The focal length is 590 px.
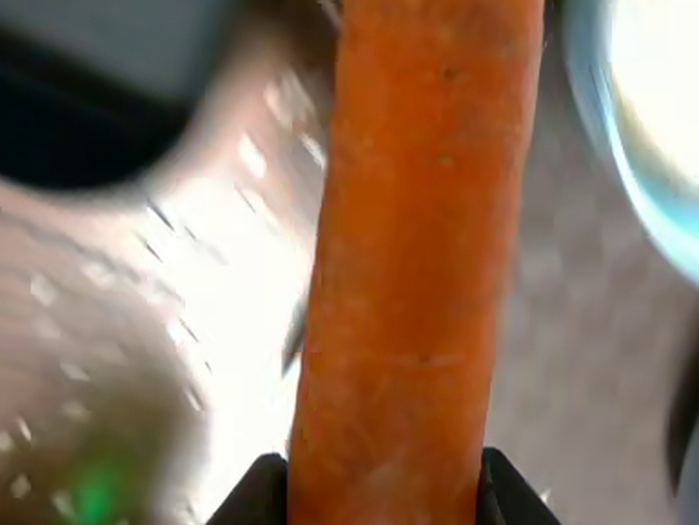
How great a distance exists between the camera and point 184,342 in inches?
6.78

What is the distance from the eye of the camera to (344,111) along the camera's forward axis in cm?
7.6

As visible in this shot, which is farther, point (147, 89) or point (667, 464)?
point (667, 464)

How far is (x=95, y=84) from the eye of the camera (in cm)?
14.4

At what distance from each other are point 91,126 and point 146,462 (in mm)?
103

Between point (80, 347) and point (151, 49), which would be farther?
point (80, 347)

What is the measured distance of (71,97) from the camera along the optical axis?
14.5 cm

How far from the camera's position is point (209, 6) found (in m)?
0.139

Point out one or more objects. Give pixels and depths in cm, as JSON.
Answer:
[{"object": "long orange carrot", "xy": [416, 218], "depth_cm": 7.0}]

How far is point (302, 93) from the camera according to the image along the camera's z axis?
0.486 feet

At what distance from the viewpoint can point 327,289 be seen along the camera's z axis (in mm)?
76

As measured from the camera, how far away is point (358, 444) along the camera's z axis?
72mm

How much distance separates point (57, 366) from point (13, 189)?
0.169 ft

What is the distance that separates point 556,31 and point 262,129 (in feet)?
0.256

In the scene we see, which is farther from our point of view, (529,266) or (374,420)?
(529,266)

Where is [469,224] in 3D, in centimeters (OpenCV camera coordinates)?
(1.5, -0.5, 7.1)

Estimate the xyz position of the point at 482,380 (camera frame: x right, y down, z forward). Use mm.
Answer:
(17, 15, 75)

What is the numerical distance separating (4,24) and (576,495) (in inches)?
8.67
